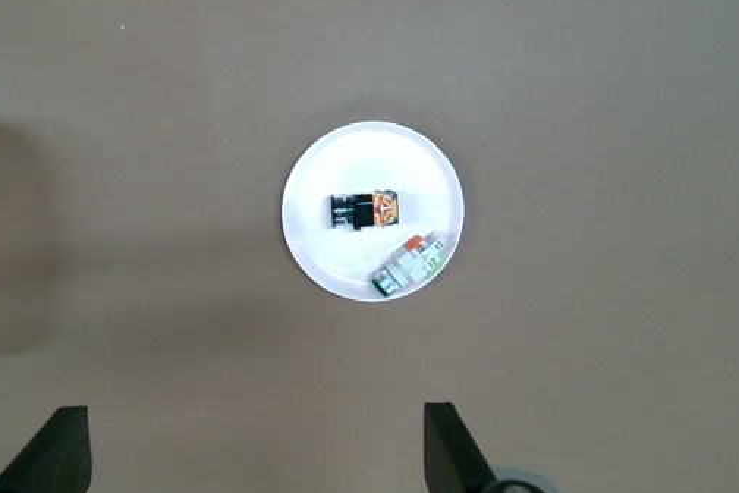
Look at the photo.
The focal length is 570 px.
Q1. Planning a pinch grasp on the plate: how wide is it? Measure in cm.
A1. 19.0 centimetres.

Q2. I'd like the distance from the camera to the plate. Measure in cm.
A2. 59.4 centimetres.

